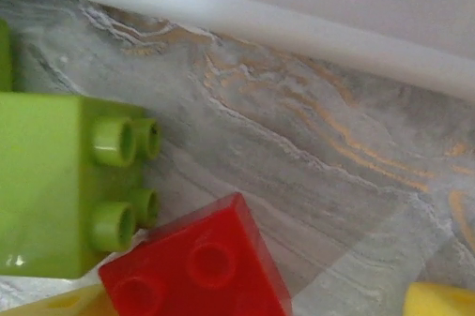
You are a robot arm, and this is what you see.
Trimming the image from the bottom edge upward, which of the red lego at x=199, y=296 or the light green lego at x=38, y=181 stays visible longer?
The light green lego
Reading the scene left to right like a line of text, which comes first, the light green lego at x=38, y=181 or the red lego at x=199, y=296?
The light green lego
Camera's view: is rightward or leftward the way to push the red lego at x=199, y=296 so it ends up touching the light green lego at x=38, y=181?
Leftward
